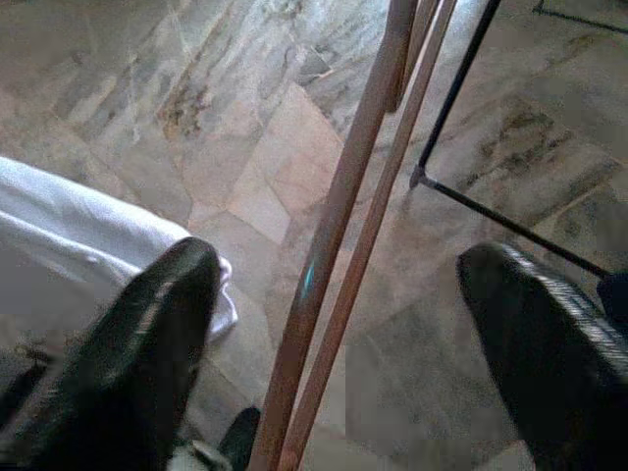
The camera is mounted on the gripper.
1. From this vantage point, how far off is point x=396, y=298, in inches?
Estimated at 30.5 in.
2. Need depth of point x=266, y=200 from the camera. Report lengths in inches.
The camera is 34.7 in from point x=266, y=200.
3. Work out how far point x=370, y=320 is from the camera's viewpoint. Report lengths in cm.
76.5 cm.
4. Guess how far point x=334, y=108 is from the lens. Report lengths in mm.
It's about 951 mm away.
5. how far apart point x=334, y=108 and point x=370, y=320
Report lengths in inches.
Approximately 19.8 in.
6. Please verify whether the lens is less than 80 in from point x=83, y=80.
Yes
